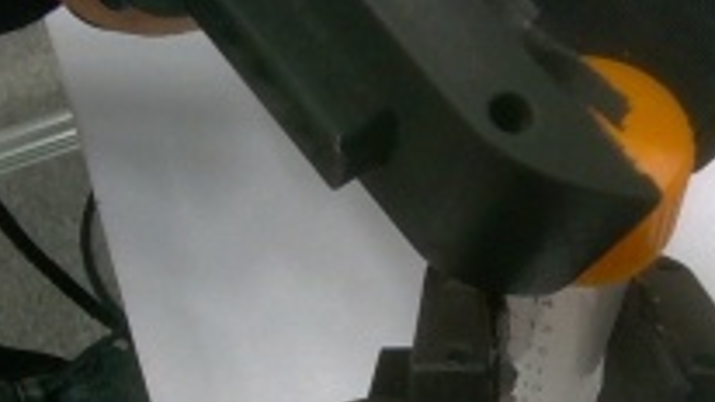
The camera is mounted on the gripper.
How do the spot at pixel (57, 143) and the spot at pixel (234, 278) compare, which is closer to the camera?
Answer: the spot at pixel (234, 278)
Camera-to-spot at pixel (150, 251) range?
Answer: approx. 268 mm
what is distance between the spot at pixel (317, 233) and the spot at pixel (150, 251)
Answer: approx. 57 mm
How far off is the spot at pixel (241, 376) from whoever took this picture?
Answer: approx. 231 mm
